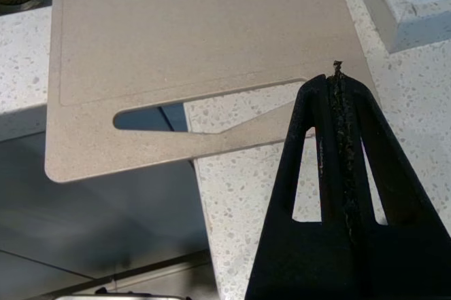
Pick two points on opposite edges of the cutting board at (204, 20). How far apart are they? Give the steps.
Actual size ≈ 25.0 cm
Endpoints: (52, 20), (352, 20)
Size in pixels = 352 − 52 = 300 px
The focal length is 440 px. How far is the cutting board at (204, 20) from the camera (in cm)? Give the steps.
Depth = focal length × actual size / size in pixels = 440 × 25.0 / 300 = 36.7 cm
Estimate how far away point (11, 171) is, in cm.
42.3
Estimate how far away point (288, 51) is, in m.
0.35
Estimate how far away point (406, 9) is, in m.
0.32
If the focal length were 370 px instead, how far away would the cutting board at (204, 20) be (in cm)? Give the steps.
Depth = focal length × actual size / size in pixels = 370 × 25.0 / 300 = 30.8 cm
